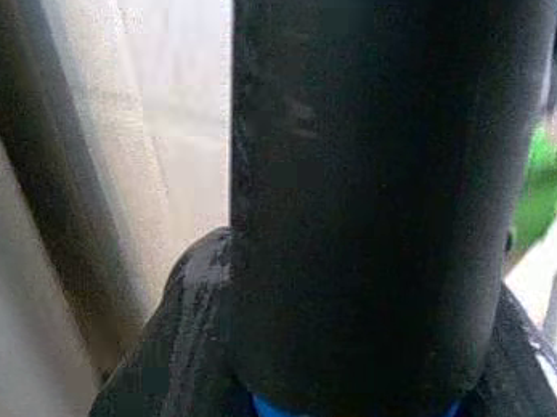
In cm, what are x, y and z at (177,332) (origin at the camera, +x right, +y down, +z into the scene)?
(-1.0, 1.3, 6.6)

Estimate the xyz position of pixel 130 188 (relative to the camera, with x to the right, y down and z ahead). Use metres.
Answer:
(-0.153, -0.022, 0.672)

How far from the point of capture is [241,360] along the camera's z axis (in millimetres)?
61

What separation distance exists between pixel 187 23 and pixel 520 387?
442mm

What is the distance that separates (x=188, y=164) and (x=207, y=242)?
484 millimetres

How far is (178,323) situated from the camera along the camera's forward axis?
0.221 feet

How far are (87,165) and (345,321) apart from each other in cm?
70.5

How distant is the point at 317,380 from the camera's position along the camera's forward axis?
56mm

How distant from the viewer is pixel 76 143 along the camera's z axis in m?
0.712

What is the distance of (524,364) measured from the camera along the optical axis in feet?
0.209

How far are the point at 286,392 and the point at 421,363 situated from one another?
12mm

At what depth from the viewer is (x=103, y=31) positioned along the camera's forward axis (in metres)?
0.562

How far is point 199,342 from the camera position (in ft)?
0.212

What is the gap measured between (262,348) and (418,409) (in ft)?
0.049

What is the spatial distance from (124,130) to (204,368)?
1.908 ft

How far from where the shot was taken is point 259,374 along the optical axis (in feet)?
0.195

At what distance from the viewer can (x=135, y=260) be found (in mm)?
750

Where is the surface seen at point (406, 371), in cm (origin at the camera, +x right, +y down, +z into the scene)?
(1.1, 1.4, 5.6)
